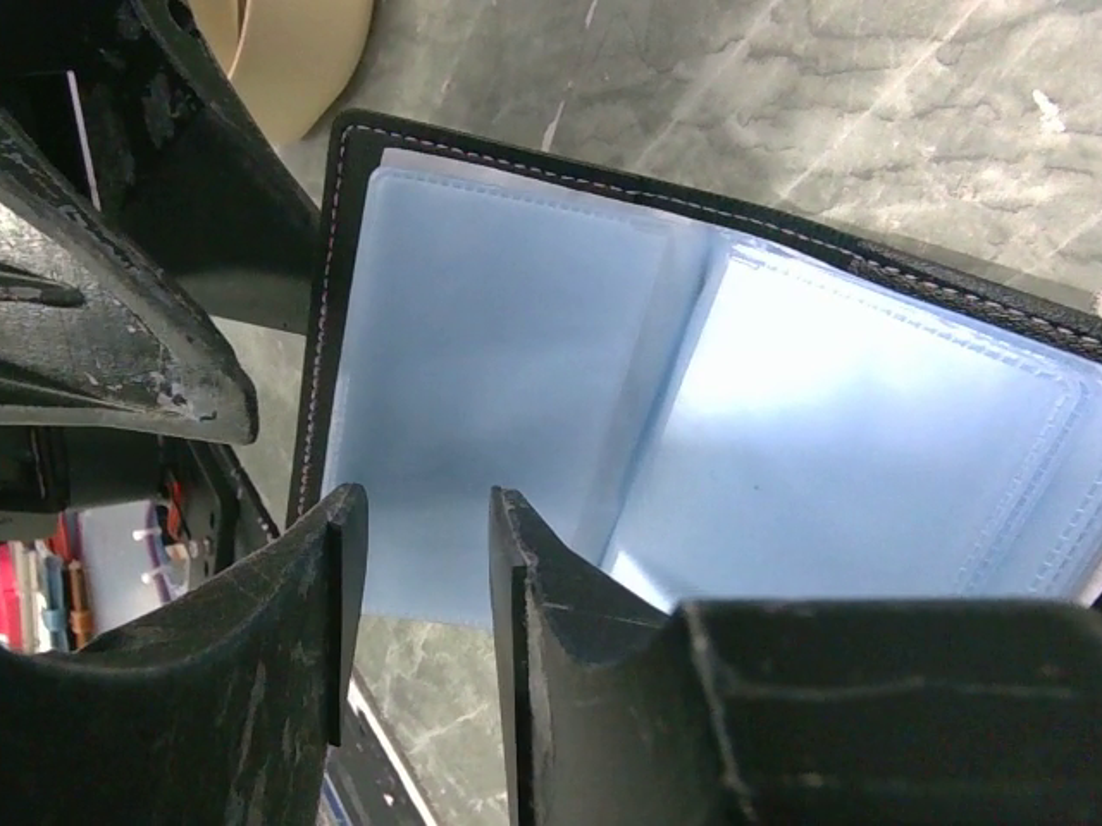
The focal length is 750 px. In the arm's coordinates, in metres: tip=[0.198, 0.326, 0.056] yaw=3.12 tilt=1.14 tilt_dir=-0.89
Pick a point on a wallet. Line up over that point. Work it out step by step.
Wallet: pixel (789, 417)
Spot straight below the gripper: (435, 501)
Gap right in the image ≈ 0.054 m
Gap up in the image ≈ 0.020 m
Image right, in the arm's axes = (cos(yaw), sin(yaw)) = (cos(3.12), sin(3.12)) = (-1.000, 0.022)
Image up, in the arm's axes = (-sin(yaw), cos(yaw)) = (-0.022, -1.000)
Move = gap right · image right + gap up · image up = 0.054 · (-1.000, 0.022) + 0.020 · (-0.022, -1.000) = (-0.054, -0.019) m
Goal = tip + move = (0.198, 0.326) + (-0.054, -0.019) = (0.144, 0.307) m
Distance to move = √((-0.054)² + (-0.019)²) = 0.057 m
Lined up to begin with (within 0.02 m)? 0.057 ≥ 0.02, so no
